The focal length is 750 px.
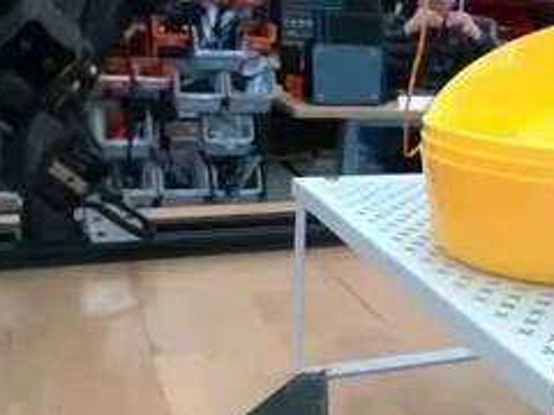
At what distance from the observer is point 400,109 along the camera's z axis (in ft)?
8.021

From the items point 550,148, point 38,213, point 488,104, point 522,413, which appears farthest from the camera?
point 38,213

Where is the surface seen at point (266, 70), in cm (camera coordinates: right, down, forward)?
(-2.3, -41.9, 237.5)

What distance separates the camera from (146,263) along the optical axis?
2.394ft

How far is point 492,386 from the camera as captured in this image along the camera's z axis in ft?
1.610

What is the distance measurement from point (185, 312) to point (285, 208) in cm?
31.2

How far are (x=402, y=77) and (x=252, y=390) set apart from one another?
2.224 metres

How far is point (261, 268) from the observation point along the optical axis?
0.719 metres

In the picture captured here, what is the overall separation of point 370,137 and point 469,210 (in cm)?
246.6

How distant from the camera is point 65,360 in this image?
527 mm

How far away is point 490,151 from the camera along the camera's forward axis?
0.284 m

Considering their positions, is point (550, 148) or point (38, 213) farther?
point (38, 213)

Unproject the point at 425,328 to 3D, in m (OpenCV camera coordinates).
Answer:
(0.120, 0.098, 0.587)

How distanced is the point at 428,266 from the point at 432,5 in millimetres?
2226

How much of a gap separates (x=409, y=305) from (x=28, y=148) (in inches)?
12.67

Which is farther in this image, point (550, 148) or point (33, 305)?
point (33, 305)

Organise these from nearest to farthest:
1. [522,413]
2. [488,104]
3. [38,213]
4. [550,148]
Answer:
[550,148], [488,104], [522,413], [38,213]

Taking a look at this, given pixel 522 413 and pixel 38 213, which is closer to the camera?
pixel 522 413

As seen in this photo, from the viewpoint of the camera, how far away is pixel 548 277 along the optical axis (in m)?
0.292

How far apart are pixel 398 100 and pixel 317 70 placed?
29.4 cm

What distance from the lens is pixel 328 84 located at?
2.459 m

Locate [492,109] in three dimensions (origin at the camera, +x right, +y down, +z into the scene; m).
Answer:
(0.105, -0.047, 0.356)

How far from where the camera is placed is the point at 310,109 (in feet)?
7.851
